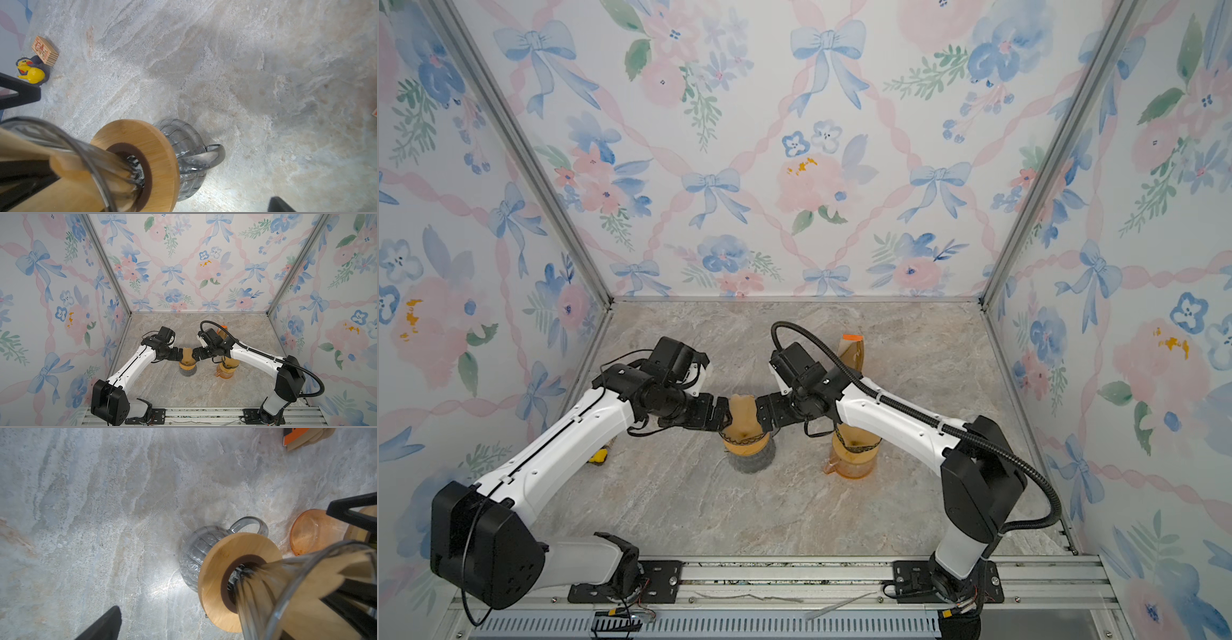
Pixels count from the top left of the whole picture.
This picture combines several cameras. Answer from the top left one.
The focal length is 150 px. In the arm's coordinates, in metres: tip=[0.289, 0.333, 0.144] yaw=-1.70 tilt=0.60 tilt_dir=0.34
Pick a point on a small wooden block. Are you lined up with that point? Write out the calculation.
Small wooden block: at (44, 51)
Going straight down, the gripper lands at: (223, 161)
Gap right in the image: about -0.364 m
Gap up in the image: about 0.195 m
Image right, in the arm's axes = (cos(yaw), sin(yaw)) = (cos(-1.70), sin(-1.70)) = (-0.129, -0.992)
Image up, in the arm's axes = (-sin(yaw), cos(yaw)) = (0.992, -0.129)
Move = gap right * image right + gap up * image up = -0.364 * (-0.129, -0.992) + 0.195 * (0.992, -0.129) = (0.240, 0.336) m
Goal = tip + move = (0.289, 0.333) + (0.240, 0.336) = (0.529, 0.669) m
Length of the move = sqrt(0.240^2 + 0.336^2) = 0.413 m
Lined up (within 0.02 m)? 0.413 >= 0.02, so no
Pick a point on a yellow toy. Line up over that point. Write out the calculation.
Yellow toy: at (31, 71)
Going straight down, the gripper lands at: (223, 161)
Gap right in the image: about -0.384 m
Gap up in the image: about 0.153 m
Image right, in the arm's axes = (cos(yaw), sin(yaw)) = (cos(-1.70), sin(-1.70)) = (-0.129, -0.992)
Image up, in the arm's axes = (-sin(yaw), cos(yaw)) = (0.992, -0.129)
Move = gap right * image right + gap up * image up = -0.384 * (-0.129, -0.992) + 0.153 * (0.992, -0.129) = (0.201, 0.361) m
Goal = tip + move = (0.289, 0.333) + (0.201, 0.361) = (0.490, 0.694) m
Length of the move = sqrt(0.201^2 + 0.361^2) = 0.413 m
Already lined up (within 0.02 m)? 0.413 >= 0.02, so no
